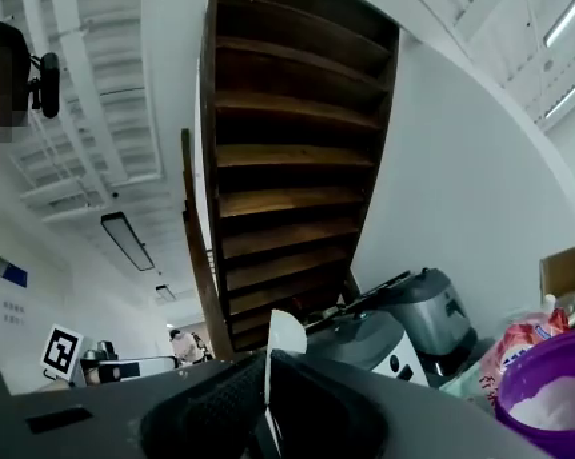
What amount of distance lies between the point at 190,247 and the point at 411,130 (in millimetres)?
1953

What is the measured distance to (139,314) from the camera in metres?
2.837

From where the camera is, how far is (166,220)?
213.7cm

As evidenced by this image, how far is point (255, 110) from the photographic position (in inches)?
36.41

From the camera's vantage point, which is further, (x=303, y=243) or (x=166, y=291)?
(x=166, y=291)

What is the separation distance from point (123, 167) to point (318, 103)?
132.7 cm

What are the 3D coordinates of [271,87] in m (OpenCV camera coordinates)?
(-0.072, -0.770, 0.983)

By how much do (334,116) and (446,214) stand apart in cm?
92.7

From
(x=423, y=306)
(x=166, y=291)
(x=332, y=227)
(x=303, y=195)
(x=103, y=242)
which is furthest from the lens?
(x=166, y=291)

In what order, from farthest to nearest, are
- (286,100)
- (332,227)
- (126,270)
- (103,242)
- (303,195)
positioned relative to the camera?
(126,270)
(103,242)
(332,227)
(303,195)
(286,100)

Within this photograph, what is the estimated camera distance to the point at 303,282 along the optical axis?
1.816 meters

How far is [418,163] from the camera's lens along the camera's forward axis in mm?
1257

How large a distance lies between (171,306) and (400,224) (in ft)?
16.094

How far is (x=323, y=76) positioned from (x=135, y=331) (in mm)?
3880

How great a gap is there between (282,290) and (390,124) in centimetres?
157.9

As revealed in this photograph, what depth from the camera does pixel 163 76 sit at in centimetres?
79.5

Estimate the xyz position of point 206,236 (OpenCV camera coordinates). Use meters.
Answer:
(-0.739, 0.058, 1.739)

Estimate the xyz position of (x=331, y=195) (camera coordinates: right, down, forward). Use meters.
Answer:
(0.323, -0.252, 1.476)

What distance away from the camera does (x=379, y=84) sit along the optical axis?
1223mm

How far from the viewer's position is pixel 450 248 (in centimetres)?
112.6

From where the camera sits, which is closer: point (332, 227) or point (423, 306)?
point (423, 306)

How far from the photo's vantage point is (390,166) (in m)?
1.437

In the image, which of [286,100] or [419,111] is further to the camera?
[419,111]
